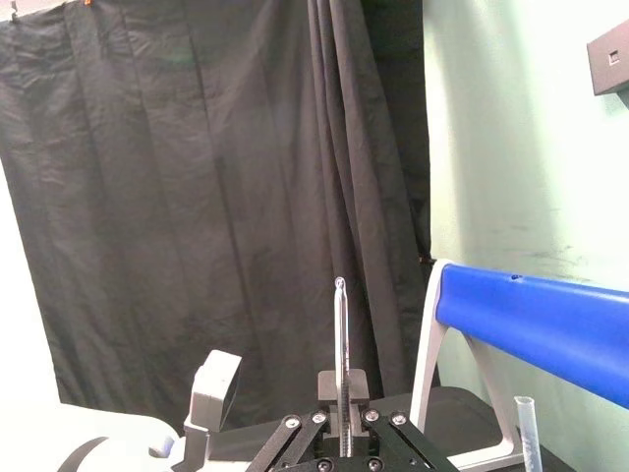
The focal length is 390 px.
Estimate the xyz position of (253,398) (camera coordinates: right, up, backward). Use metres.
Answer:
(-0.203, -0.487, -1.200)

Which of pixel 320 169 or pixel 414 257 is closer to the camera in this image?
pixel 414 257

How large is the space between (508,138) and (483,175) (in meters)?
0.143

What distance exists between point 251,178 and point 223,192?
9.4 cm

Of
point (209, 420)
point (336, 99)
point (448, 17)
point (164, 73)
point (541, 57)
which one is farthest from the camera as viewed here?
point (164, 73)

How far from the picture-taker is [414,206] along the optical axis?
111.7 cm

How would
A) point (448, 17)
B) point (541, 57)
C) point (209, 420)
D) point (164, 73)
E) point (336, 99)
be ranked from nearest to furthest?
point (209, 420) < point (541, 57) < point (336, 99) < point (448, 17) < point (164, 73)

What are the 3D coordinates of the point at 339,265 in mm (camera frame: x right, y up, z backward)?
(54, -58, -988)

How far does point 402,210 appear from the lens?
87.6 cm

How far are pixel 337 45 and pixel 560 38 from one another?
44.8 cm

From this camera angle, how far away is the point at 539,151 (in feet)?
2.639

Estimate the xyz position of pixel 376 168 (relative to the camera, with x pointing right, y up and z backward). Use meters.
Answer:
(0.130, 0.164, -0.862)

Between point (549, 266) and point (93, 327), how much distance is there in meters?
1.306

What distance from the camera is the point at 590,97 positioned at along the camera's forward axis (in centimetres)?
66.5

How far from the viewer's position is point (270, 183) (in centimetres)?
116.0

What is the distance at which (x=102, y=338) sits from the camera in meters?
1.232

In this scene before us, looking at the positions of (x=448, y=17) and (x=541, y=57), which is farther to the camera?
(x=448, y=17)

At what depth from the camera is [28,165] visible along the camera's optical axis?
1232 mm

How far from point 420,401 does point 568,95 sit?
0.623 metres

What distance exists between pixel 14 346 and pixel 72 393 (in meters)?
0.250

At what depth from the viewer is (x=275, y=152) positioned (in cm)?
115.5

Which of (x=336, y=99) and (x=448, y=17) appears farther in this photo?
(x=448, y=17)

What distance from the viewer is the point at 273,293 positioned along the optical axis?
1172 millimetres
